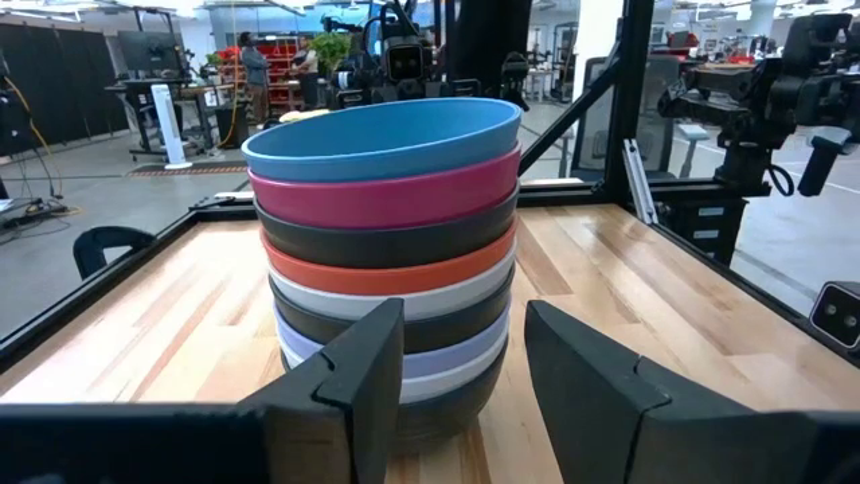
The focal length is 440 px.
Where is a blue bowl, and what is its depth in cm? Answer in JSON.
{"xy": [383, 153], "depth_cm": 17.4}
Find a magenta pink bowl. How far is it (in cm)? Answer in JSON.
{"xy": [444, 195], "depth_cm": 18.5}
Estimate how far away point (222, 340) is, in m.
0.421
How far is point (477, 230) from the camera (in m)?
0.199
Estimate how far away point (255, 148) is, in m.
0.235
